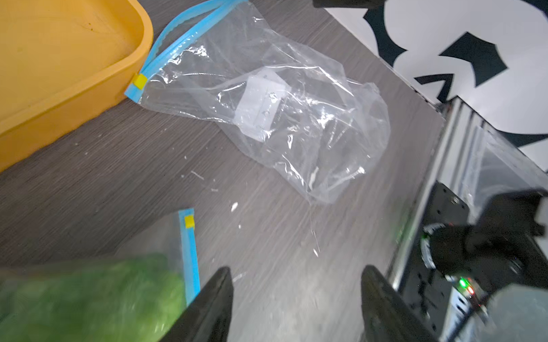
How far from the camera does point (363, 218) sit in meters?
0.313

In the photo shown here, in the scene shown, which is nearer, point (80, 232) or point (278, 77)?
point (80, 232)

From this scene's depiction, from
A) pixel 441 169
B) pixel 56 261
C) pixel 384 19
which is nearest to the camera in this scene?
pixel 56 261

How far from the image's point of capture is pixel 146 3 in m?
0.315

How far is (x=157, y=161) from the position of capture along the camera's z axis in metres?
0.270

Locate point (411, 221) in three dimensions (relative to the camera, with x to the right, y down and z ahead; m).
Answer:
(0.207, 0.071, 0.327)

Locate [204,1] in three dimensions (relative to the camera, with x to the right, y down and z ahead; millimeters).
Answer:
(-106, -245, 339)

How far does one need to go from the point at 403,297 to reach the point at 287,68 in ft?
1.082

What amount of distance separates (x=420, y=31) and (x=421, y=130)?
181 millimetres

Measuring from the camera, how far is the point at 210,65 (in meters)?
0.311

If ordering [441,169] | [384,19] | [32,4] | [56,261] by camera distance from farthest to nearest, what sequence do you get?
[384,19] → [441,169] → [32,4] → [56,261]

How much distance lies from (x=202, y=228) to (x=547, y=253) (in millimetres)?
325

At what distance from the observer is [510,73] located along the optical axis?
0.354m

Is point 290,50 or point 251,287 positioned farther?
point 290,50

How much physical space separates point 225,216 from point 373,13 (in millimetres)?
450

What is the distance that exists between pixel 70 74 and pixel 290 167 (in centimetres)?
26.7

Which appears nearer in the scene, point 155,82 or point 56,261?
point 56,261

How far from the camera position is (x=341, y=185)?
1.029 feet

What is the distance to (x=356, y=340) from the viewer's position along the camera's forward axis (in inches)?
10.71

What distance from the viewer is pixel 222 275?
9.1 cm

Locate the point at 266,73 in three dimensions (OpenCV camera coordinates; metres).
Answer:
(-0.009, -0.134, 0.320)

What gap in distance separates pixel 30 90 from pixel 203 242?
0.231 m

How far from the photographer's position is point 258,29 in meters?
0.348
